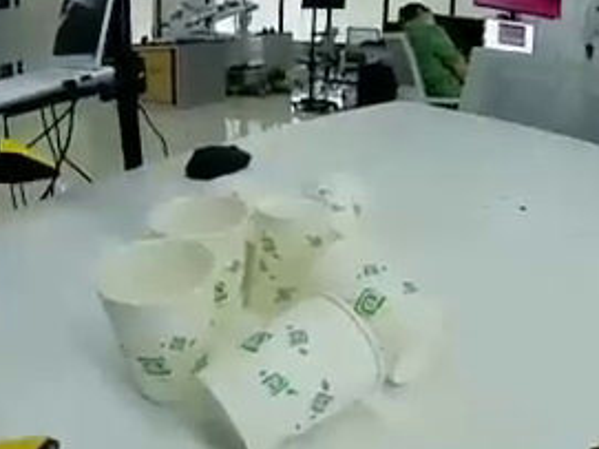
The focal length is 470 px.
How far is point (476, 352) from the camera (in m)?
0.319
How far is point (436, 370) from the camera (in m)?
0.304
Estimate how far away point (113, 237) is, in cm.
46.3
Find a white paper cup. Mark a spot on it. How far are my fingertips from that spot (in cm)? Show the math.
Where the fingertips would meet: at (359, 416), depth ≈ 12.8 cm
White paper cup: at (354, 270), depth ≈ 30.2 cm
Forward = object depth - fingertip depth = 30.2 - 12.8 = 17.4 cm
Right of the fingertips ≈ 1.1 cm
Down from the fingertips ≈ -2.6 cm
Distance = sqrt(forward^2 + right^2 + down^2) = sqrt(17.4^2 + 1.1^2 + (-2.6)^2) = 17.6 cm
